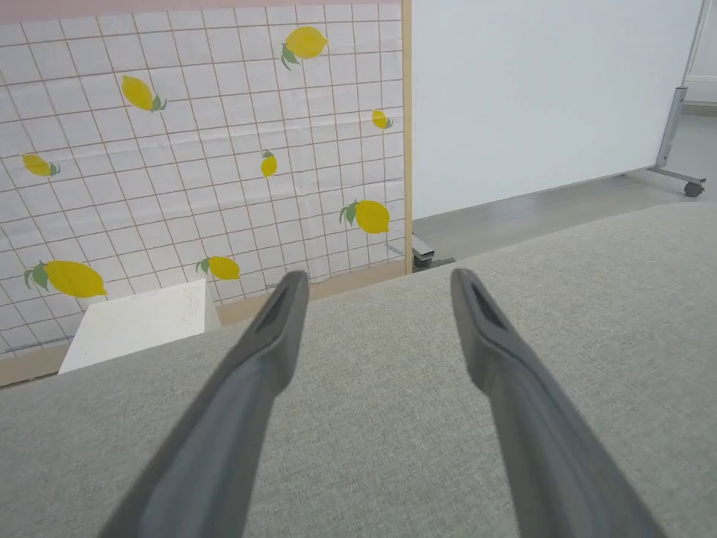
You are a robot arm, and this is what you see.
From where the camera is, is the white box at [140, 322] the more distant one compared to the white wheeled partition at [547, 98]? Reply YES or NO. NO
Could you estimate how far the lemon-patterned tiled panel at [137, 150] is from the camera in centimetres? 60.5
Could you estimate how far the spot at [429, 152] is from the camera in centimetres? 98.9
